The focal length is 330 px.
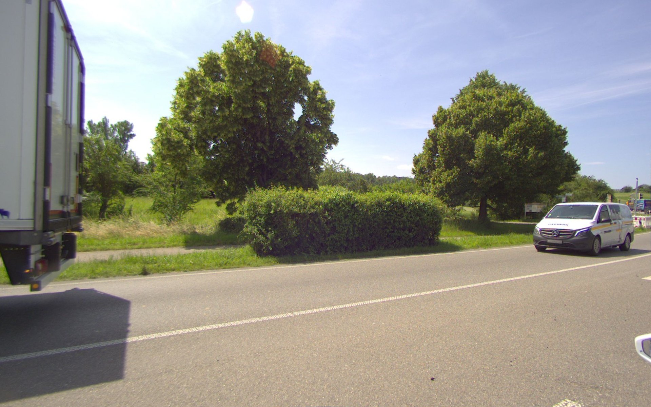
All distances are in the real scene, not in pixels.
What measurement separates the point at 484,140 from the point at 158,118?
17.8m

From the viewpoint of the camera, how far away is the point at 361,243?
36.8ft

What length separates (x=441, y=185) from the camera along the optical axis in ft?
76.9

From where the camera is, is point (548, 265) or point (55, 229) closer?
point (55, 229)

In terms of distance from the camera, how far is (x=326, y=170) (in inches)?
1130

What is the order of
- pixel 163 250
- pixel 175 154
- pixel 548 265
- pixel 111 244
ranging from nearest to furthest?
pixel 111 244, pixel 548 265, pixel 163 250, pixel 175 154

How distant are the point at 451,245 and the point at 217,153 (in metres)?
11.9

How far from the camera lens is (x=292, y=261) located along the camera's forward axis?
8.75m

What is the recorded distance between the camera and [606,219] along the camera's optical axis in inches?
490

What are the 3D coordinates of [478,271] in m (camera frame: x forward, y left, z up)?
(7.57, -3.42, -1.43)

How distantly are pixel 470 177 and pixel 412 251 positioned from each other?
1336 cm

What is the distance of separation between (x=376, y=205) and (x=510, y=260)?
4.31m

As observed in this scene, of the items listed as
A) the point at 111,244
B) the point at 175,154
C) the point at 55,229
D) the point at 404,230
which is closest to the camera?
the point at 55,229

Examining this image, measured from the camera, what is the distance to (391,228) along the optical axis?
1227 cm

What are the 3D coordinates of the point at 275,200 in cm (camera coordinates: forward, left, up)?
(977, 153, 15)

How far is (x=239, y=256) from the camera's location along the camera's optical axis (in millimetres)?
8748

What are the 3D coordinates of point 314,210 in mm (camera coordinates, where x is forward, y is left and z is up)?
(10234, 426, -146)

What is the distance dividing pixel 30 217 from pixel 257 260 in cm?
514

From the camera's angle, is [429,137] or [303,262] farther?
[429,137]

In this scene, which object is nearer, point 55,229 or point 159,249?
point 55,229

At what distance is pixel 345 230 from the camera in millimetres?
10946

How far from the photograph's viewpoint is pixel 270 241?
968 centimetres

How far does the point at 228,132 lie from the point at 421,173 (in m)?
17.7
